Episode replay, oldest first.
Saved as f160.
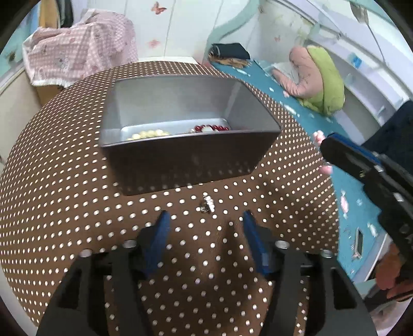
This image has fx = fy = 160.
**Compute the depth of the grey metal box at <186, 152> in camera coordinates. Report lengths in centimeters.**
11.0

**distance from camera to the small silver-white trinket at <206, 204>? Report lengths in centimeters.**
14.9

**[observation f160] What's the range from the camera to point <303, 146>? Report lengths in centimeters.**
24.0

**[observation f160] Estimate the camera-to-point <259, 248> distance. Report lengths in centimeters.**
7.4

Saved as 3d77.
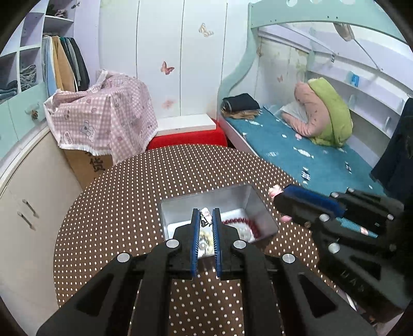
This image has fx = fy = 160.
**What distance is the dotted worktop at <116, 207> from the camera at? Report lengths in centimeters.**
28.6

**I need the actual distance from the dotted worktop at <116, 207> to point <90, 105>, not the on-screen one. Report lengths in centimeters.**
65.3

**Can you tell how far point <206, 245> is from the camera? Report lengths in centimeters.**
23.3

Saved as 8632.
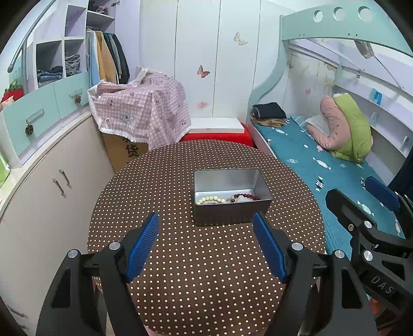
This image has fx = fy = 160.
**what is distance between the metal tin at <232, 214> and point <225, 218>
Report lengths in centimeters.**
1.5

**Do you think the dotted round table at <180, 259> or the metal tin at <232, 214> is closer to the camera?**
dotted round table

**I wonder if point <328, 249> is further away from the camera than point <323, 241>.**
yes

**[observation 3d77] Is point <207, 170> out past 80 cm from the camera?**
no

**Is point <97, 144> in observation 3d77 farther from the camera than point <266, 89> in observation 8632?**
no

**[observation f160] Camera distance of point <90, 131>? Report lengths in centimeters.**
16.5

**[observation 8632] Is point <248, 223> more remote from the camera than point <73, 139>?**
no

